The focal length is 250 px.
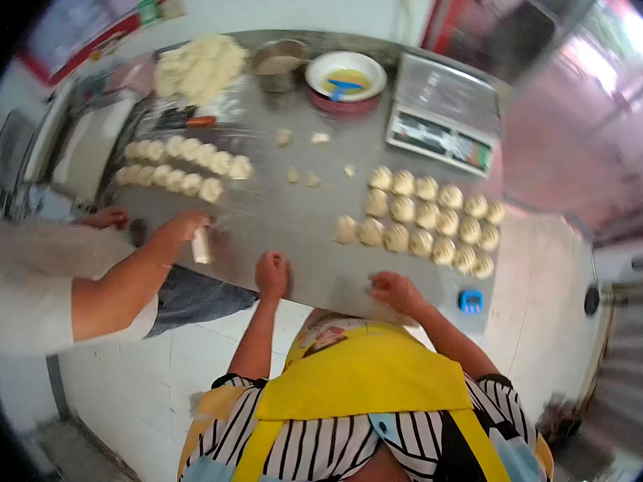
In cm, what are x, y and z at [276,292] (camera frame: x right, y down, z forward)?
(-9.9, 11.3, 52.6)

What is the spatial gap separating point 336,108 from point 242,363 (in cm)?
75.0

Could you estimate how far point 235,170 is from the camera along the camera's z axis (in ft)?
2.08

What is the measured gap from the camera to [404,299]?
0.45m

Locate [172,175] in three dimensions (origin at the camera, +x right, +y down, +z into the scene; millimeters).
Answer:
(-446, -195, 623)

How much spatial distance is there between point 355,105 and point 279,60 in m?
0.30

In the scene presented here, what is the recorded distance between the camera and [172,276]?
618 millimetres

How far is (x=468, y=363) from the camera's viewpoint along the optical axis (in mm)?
350

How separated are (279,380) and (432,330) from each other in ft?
0.98

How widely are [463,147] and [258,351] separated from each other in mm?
728

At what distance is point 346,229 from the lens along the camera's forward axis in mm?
589

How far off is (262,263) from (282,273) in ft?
0.17

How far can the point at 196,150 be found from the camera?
65.1 cm

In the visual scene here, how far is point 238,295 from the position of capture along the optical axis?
3.683 feet

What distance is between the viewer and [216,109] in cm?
70.7

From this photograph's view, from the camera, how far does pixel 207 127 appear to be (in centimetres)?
69.2

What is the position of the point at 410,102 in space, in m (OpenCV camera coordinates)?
(0.243, -0.391, 0.581)
